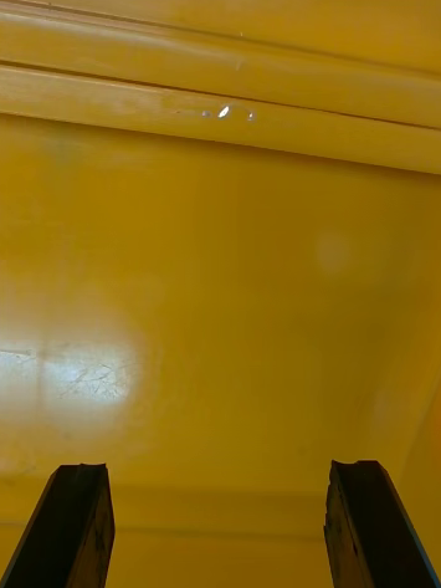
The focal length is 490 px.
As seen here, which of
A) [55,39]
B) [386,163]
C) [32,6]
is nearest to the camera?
[55,39]

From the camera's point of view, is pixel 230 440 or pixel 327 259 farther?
pixel 230 440

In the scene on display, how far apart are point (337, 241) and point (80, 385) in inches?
6.46

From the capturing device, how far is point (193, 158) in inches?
8.93

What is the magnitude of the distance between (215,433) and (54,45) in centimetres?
23.1

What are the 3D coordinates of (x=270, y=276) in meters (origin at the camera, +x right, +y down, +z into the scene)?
(0.026, -0.009, 0.258)

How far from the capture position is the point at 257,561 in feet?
1.109

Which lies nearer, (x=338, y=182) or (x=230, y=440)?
(x=338, y=182)

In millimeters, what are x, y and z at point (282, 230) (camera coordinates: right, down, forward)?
(31, -32, 246)

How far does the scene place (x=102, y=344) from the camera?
0.272m

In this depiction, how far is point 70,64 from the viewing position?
14.9 centimetres

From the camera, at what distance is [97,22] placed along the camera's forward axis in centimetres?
19.5

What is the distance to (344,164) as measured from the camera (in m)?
0.231

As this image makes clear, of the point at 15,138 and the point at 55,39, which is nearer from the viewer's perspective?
the point at 55,39

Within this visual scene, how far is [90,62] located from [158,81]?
0.073 feet

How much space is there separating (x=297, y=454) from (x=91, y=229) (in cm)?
18.8

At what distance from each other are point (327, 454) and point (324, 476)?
1.8 centimetres

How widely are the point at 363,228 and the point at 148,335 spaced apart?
0.127 m

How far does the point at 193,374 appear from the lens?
284mm

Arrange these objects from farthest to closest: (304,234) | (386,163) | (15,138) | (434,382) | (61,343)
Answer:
(434,382)
(61,343)
(304,234)
(15,138)
(386,163)

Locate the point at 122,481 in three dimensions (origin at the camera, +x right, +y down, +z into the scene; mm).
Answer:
(-62, 117, 318)

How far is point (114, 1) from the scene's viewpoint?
195 mm

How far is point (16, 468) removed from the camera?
12.17 inches
